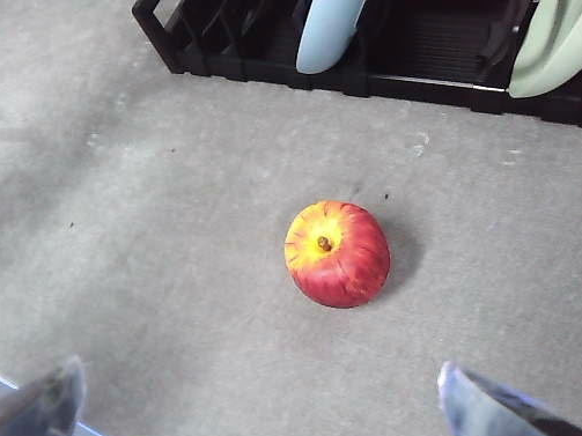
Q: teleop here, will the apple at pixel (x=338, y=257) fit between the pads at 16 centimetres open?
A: yes
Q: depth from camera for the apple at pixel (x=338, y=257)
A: 33.0 centimetres
